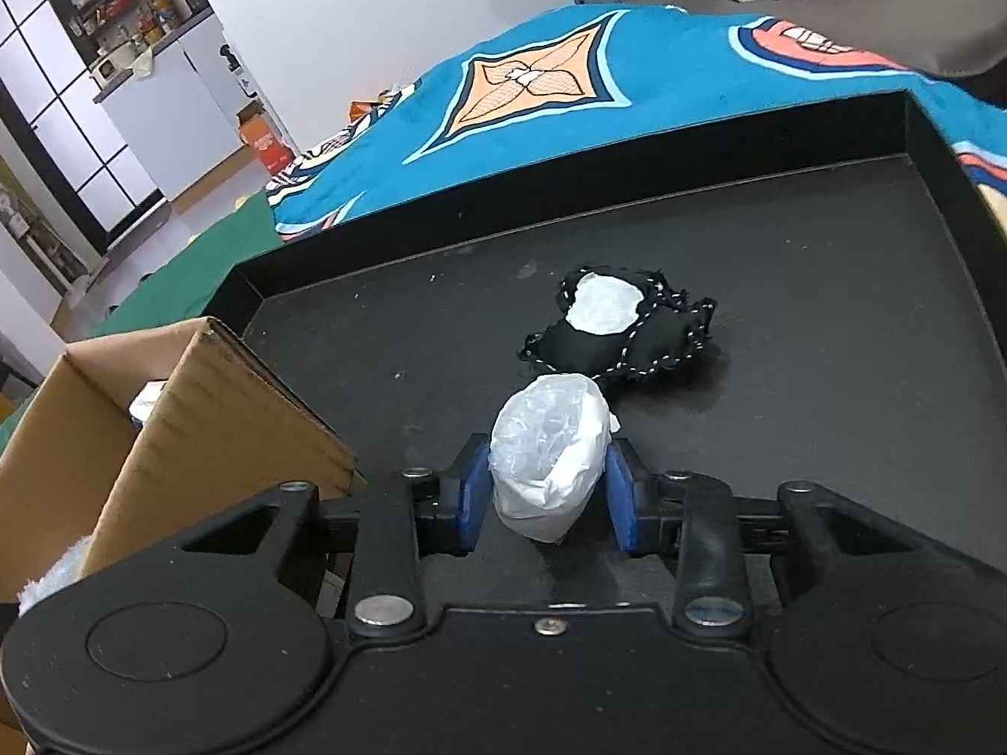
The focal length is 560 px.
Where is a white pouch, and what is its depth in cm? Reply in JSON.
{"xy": [553, 430], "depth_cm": 13.2}
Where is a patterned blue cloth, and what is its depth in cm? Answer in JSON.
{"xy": [570, 80], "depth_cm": 40.2}
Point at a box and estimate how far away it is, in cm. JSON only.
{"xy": [223, 433], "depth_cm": 13.0}
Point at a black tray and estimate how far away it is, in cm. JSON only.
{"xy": [883, 358], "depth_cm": 15.9}
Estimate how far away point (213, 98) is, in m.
2.046
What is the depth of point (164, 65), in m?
1.852
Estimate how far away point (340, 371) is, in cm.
26.0
